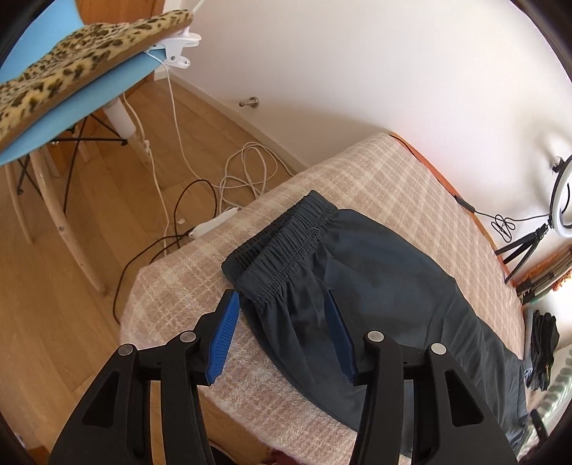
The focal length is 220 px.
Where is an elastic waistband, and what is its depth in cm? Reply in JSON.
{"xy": [257, 268], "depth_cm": 14.1}
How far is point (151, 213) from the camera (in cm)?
52.2
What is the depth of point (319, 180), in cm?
25.1
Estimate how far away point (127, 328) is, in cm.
13.6
